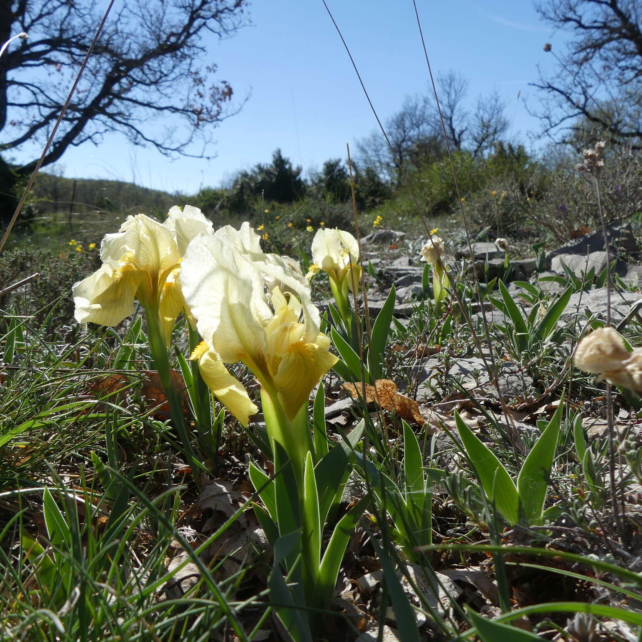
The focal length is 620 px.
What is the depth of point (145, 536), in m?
0.344
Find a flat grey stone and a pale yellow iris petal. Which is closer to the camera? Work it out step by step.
Flat grey stone: at (474, 378), depth ≈ 52.7 cm
Pale yellow iris petal: at (226, 298), depth ≈ 25.2 cm
Comparison: 25.2 < 52.7
Closer to the camera: pale yellow iris petal
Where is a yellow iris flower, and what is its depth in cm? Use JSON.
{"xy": [252, 323], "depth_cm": 25.0}
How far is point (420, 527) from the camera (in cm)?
30.4
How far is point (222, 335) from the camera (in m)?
0.253
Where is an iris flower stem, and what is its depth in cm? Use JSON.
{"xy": [298, 460], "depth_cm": 27.4}
